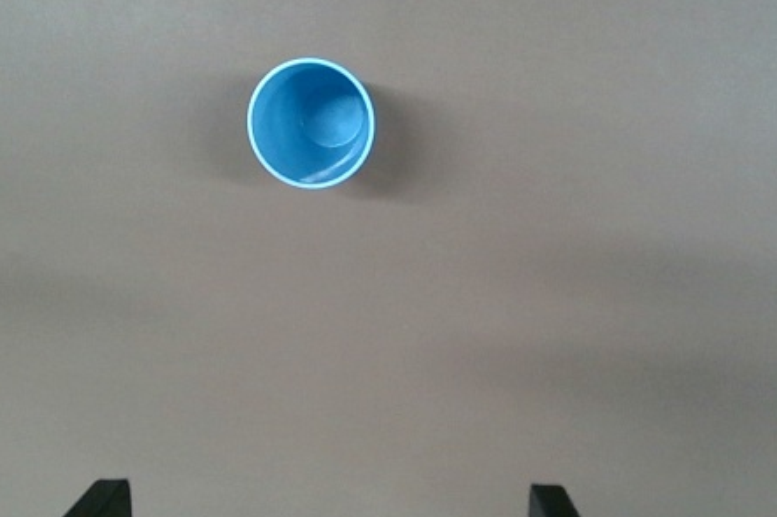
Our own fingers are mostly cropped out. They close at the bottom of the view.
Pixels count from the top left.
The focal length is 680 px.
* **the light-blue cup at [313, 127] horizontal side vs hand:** left
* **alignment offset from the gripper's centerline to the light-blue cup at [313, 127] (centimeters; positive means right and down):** [-4, -11]
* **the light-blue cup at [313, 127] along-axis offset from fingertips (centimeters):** 37
